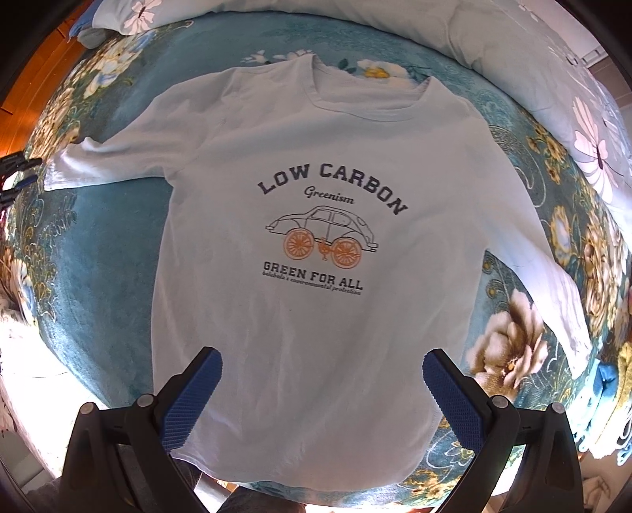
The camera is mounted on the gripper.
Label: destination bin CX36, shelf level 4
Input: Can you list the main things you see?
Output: I see a pale long-sleeved shirt with a printed design, floral bedding beneath and behind it, and two dark gripper jaws with blue pads.
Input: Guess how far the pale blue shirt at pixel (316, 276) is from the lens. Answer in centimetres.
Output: The pale blue shirt at pixel (316, 276) has a depth from the camera of 20.3 cm.
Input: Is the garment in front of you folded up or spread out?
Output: Spread out flat
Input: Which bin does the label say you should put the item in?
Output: The label says it should go in bin CX36.
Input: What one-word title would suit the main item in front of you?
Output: Shirt
